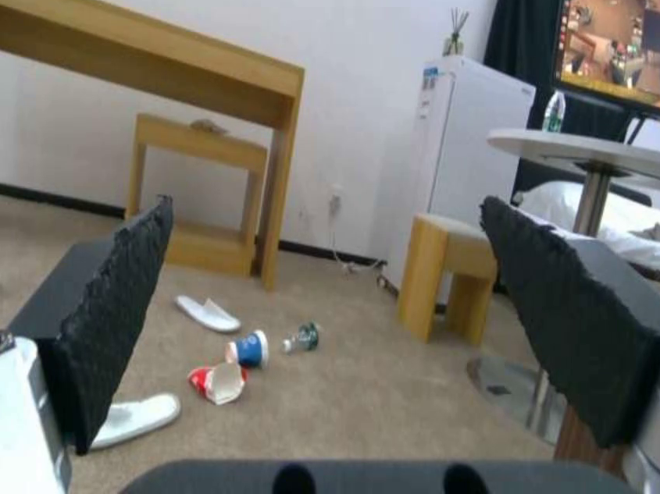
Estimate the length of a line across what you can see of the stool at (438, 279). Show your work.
Real span ≈ 40.0 cm
Opposite edges: (403, 273), (491, 290)
Span in the image = √((491 − 403)² + (290 − 273)²) = 90 px
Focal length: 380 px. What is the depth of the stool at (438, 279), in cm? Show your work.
Depth = focal length × real span / span in the image = 380 × 40.0 / 90 = 168.9 cm
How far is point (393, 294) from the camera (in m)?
2.151
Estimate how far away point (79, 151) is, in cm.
201.3
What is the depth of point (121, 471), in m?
0.726
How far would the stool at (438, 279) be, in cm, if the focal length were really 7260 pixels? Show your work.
Depth = focal length × real span / span in the image = 7260 × 40.0 / 90 = 3226.7 cm
